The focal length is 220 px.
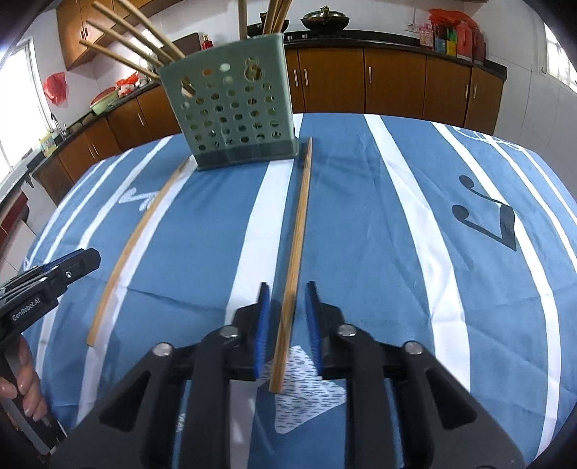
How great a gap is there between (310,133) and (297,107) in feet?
3.68

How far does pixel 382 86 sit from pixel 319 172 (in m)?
1.28

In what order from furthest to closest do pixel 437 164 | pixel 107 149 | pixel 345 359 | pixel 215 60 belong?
1. pixel 107 149
2. pixel 437 164
3. pixel 215 60
4. pixel 345 359

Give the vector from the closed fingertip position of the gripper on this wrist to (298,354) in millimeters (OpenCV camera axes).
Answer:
(5, 31, -17)

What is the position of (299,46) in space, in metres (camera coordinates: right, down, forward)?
(0.065, -1.046, 0.899)

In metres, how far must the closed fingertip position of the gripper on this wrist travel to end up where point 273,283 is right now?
0.02

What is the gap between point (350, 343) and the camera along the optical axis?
7.2cm

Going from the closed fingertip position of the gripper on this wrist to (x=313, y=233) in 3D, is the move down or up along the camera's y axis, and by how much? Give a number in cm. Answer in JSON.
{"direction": "up", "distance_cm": 3.8}

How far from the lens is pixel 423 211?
16.8 cm

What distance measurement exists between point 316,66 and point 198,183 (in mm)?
1199

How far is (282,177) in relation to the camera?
0.22 metres

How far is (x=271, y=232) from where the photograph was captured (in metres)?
0.17

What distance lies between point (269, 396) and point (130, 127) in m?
1.89

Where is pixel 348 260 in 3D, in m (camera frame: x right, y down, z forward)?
(0.042, 0.017, 0.149)

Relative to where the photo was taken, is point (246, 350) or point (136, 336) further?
point (136, 336)

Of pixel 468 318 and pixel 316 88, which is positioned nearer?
pixel 468 318

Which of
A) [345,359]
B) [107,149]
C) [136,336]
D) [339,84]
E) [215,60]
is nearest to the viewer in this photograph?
[345,359]

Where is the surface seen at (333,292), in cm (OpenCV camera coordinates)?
(2.9, 3.6, 13.5)

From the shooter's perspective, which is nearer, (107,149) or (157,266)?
(157,266)

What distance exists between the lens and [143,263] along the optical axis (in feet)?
0.56

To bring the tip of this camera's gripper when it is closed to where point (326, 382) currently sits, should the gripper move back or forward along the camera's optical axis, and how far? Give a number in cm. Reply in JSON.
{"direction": "back", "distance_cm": 3.0}

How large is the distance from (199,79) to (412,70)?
1.40 meters

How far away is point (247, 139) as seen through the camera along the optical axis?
22.9cm

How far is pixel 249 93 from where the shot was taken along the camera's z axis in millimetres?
185

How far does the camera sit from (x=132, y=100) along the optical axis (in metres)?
1.07

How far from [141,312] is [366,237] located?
0.18m

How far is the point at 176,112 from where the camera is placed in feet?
0.64
